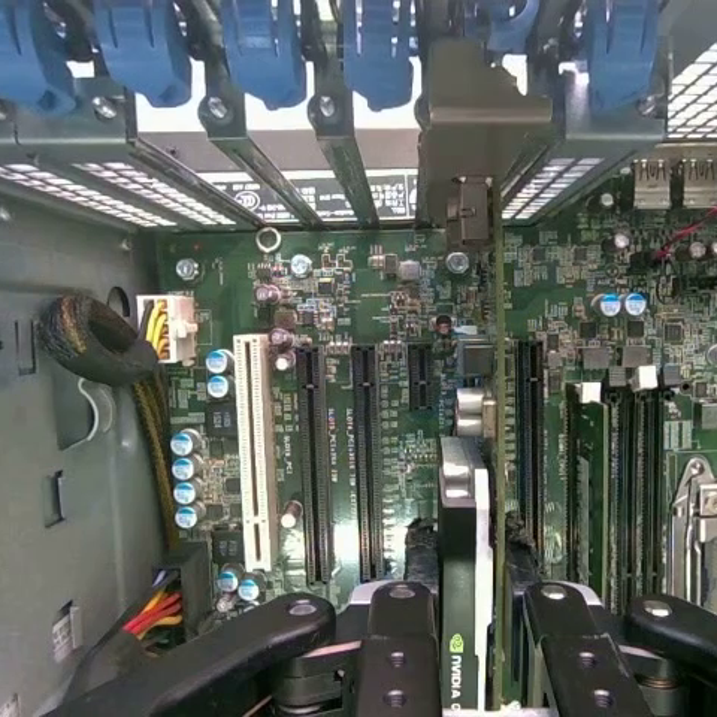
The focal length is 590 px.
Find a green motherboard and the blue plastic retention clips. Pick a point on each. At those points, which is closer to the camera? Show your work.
Green motherboard: pixel (678, 299), depth: about 22.6 cm
Blue plastic retention clips: pixel (262, 45), depth: about 9.5 cm
Depths: 9.5 < 22.6
Closer: blue plastic retention clips
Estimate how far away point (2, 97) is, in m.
0.106
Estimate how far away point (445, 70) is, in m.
0.109
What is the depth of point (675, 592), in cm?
23.2
